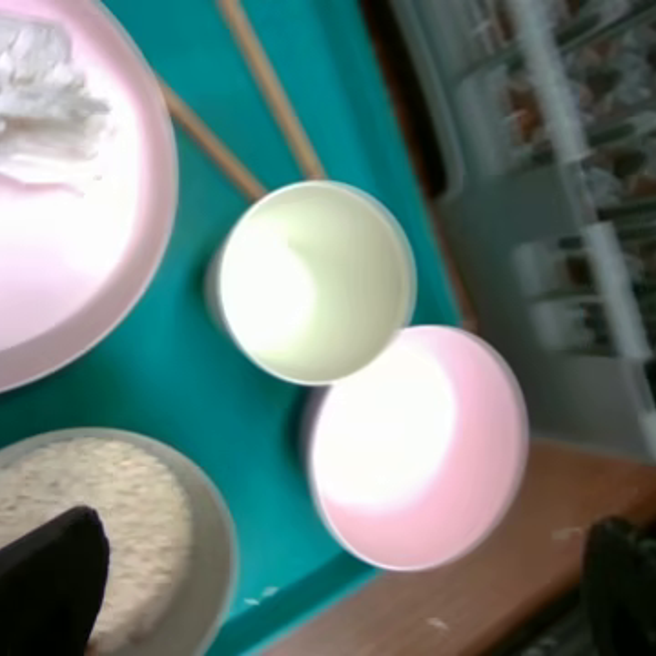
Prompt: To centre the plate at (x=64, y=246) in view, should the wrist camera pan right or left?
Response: Left

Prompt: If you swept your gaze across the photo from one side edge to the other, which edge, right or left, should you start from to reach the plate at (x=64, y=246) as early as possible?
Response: Left

